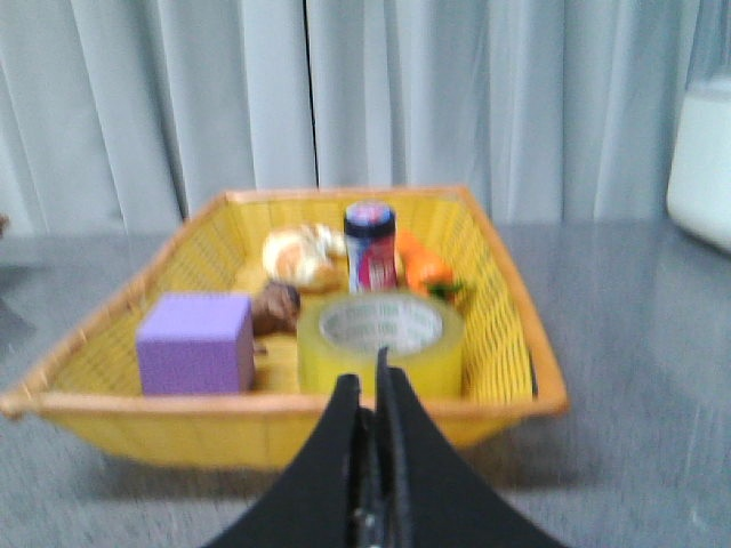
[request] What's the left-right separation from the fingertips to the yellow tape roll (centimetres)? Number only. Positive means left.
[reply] 1.8
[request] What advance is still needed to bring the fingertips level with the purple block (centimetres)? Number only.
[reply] 20.8
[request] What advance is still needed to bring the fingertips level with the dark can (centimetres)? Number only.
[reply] 38.8
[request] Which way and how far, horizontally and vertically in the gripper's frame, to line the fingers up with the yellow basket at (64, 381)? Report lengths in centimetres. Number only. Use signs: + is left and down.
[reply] (17.3, 10.6)
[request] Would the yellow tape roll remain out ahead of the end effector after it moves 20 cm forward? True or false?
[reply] True.
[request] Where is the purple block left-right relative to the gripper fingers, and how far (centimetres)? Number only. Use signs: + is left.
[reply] 10.5
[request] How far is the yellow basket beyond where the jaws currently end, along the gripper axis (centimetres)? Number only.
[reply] 17.8
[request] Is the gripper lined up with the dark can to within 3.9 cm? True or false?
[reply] False.
